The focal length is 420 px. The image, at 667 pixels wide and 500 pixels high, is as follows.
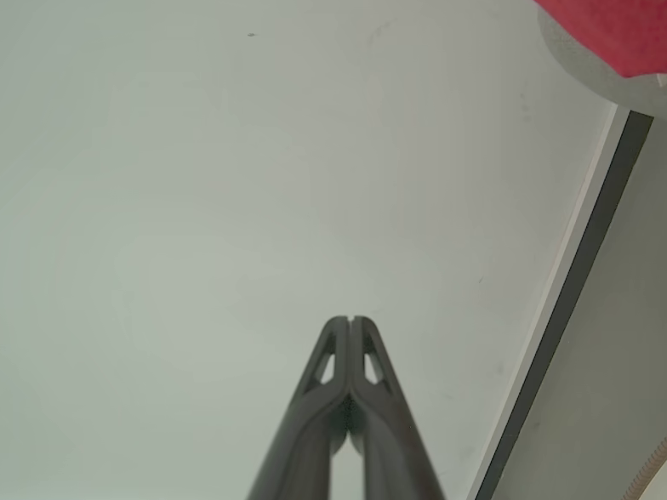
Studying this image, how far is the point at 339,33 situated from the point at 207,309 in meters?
0.36

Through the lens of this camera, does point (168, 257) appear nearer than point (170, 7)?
No

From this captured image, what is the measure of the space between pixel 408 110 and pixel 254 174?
18.6cm

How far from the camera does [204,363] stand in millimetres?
584

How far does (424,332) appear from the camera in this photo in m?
0.60

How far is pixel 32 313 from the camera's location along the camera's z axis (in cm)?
53.8

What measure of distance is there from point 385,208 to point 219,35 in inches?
10.04

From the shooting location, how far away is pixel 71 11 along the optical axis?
0.40m

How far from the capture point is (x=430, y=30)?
433mm

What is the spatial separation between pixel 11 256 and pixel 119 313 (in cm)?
13.8

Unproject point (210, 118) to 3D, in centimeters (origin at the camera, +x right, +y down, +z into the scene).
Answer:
(-13.0, -13.8, 45.0)

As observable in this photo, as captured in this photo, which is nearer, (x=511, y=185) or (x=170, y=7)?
(x=170, y=7)

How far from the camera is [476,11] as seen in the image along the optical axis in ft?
1.42

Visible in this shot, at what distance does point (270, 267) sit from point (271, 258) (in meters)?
0.01

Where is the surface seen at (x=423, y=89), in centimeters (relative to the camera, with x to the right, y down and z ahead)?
(9.8, -17.5, 45.6)

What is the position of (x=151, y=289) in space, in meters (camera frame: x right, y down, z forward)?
(-0.228, 0.050, 0.529)

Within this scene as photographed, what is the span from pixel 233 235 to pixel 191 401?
0.28 meters

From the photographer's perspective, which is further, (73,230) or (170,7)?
(73,230)

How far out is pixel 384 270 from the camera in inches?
21.38

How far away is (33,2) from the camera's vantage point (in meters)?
0.40

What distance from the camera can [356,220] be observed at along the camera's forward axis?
20.20 inches
